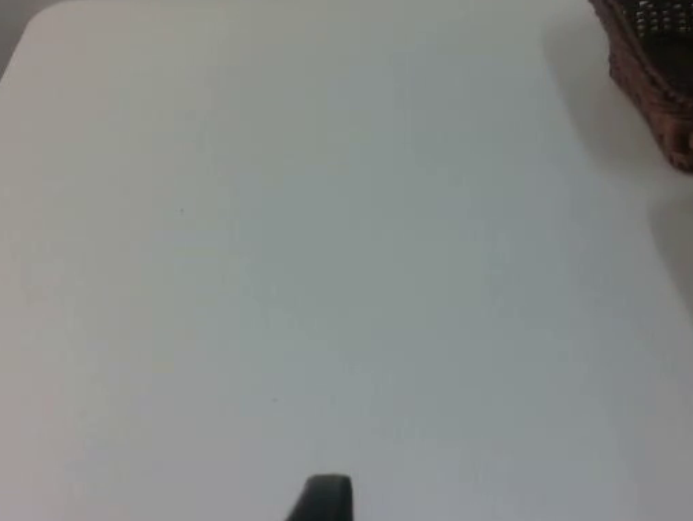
Distance of pixel 673,402 relative to pixel 364,117 (inches)? -> 12.3 inches
Give me the depth of pixel 673,402. (Unit: inches) -> 18.0 inches
What distance separates pixel 92,398 from pixel 427,56 (inches)? -> 15.2 inches
Pixel 291,192 — depth (inches)? -> 23.3 inches
Pixel 364,117 — depth (inches)? -> 25.3 inches
Which is the more faraway one, pixel 360,140 or pixel 92,398? -> Pixel 360,140
How far away from the viewer does pixel 427,56 sit (inches)? -> 27.3 inches
Estimate depth: pixel 477,513. (Unit: inches) -> 16.5 inches
